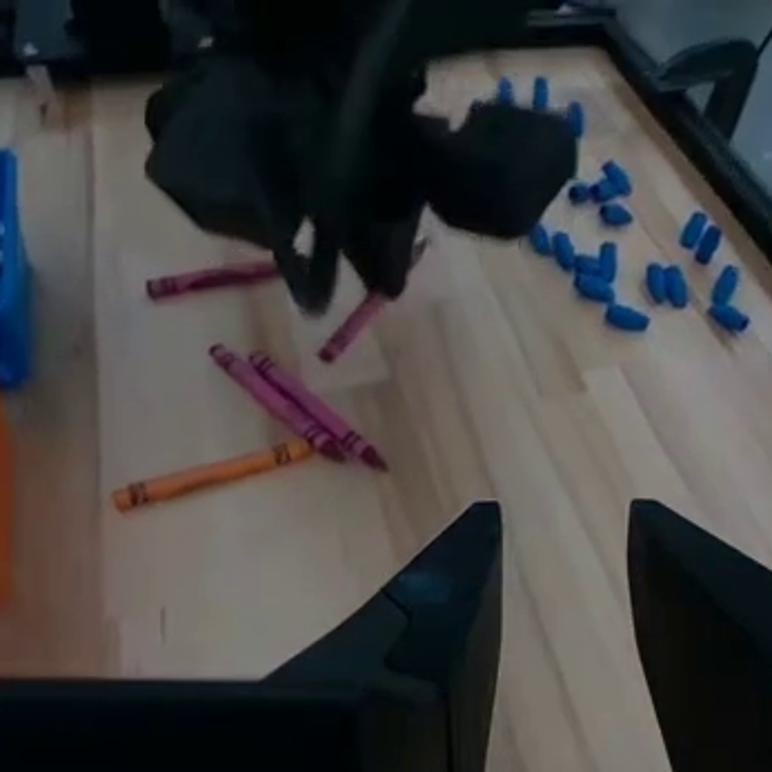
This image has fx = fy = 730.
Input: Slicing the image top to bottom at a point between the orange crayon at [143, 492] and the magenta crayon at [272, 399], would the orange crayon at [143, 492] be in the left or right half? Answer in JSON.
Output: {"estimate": "left"}
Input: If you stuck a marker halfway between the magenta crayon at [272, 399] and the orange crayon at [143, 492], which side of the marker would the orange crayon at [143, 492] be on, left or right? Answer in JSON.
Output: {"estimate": "left"}
